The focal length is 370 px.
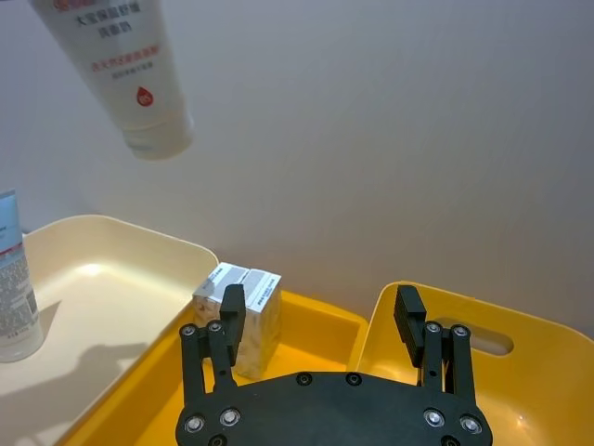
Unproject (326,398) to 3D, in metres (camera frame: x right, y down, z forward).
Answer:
(0.009, 0.055, 0.115)

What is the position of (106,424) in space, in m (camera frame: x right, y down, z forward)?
(-0.144, 0.151, 0.271)

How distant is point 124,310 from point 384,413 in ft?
1.429

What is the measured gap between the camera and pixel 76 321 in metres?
0.439

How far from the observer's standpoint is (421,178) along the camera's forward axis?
334mm

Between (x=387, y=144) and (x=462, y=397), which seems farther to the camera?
(x=387, y=144)

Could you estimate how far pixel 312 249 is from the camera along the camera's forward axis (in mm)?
412

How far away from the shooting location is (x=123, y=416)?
291 mm

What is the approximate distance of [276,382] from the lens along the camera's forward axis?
4.74 inches

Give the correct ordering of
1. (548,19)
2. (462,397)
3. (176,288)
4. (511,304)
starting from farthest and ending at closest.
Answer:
(176,288) → (511,304) → (548,19) → (462,397)

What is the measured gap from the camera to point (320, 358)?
0.425 meters

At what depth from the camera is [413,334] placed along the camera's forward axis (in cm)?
14.8

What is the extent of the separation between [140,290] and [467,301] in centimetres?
40.9

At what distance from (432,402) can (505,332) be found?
0.308m

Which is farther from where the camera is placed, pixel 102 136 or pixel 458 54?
pixel 102 136

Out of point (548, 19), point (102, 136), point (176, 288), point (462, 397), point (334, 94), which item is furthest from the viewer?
point (176, 288)

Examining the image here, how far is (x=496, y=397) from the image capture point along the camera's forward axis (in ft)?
1.281

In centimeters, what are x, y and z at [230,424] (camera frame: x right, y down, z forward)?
(-2.0, 6.0, 10.8)

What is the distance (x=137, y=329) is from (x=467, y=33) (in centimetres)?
45.3

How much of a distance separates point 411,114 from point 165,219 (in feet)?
1.068

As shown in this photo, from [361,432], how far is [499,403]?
0.372 meters

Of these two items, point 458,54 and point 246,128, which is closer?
point 458,54

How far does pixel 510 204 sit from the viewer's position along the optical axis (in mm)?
316
